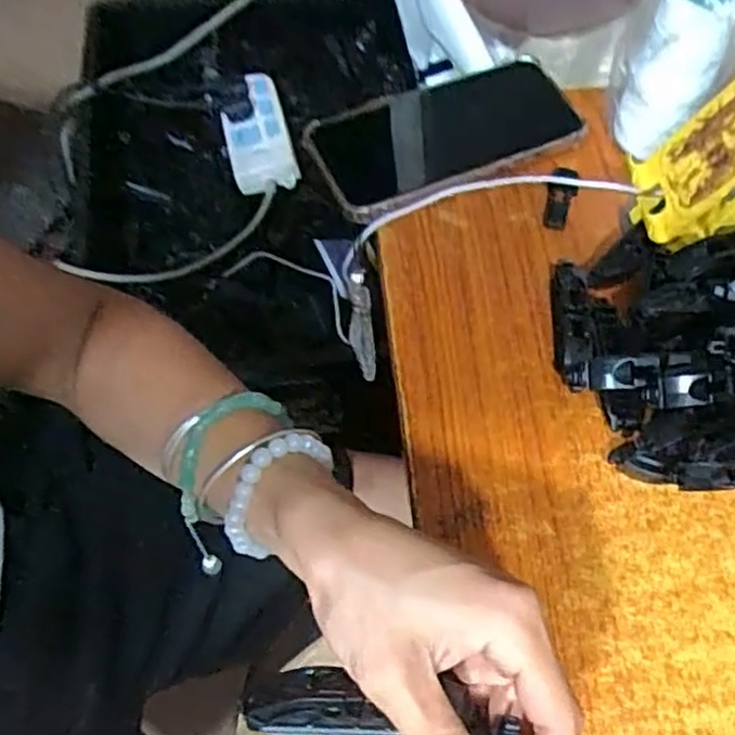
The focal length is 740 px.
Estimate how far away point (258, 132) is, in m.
0.892
